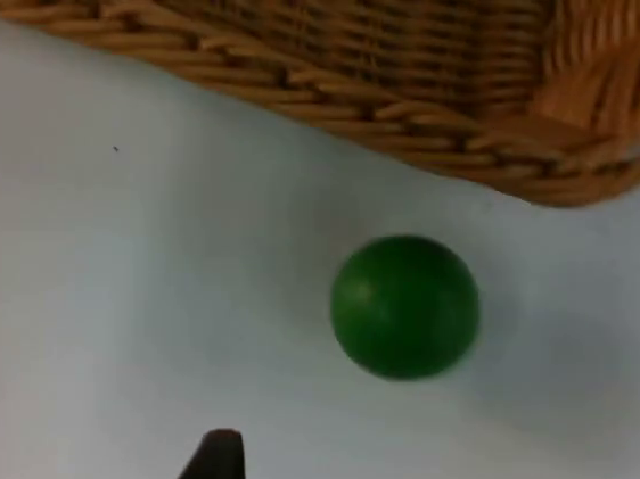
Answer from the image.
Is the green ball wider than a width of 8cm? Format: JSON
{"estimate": false}

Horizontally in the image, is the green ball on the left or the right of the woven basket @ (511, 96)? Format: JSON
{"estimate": "left"}

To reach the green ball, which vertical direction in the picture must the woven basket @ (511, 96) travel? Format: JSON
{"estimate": "down"}

